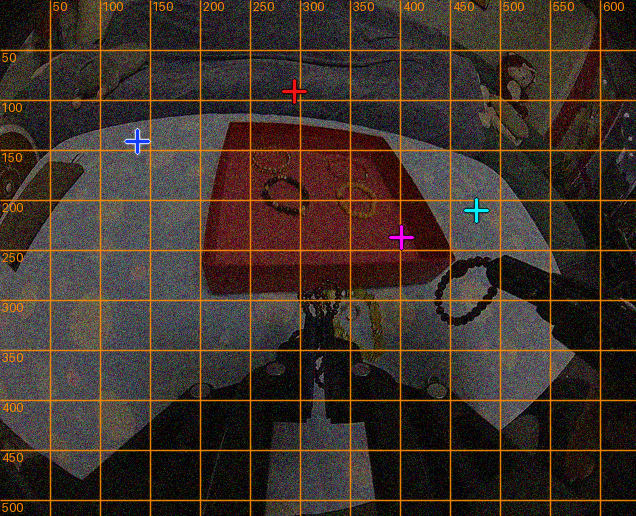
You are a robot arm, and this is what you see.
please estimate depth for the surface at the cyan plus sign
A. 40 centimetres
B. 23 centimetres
A. 40 centimetres
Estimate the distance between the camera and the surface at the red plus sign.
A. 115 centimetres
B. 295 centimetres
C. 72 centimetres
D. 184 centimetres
C. 72 centimetres
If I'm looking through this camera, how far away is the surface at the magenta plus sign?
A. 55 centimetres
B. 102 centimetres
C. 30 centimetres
C. 30 centimetres
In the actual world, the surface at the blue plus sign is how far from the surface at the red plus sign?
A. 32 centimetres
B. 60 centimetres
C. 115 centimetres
B. 60 centimetres
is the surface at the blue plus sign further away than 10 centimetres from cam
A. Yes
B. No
A. Yes
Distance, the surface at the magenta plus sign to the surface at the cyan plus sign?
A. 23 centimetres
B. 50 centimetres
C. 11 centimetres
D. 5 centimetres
A. 23 centimetres
